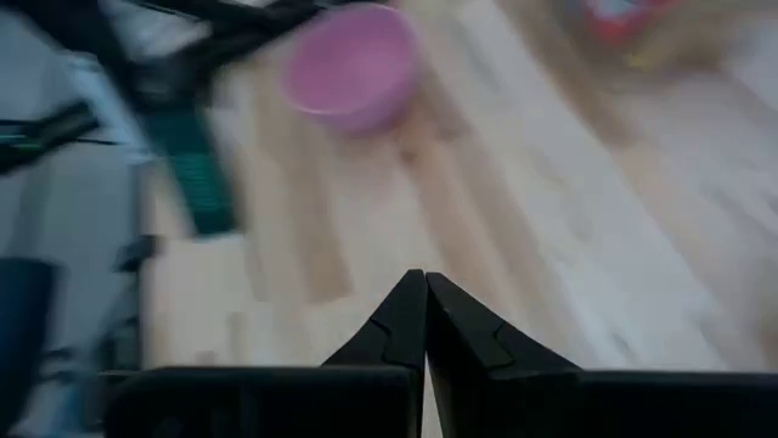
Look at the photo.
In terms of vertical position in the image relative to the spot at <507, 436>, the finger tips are further up.
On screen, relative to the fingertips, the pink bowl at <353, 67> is higher.
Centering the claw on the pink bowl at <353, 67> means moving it 5.5 centimetres to the left and 6.2 centimetres up.
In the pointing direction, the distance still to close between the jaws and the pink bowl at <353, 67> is 40.3 centimetres.
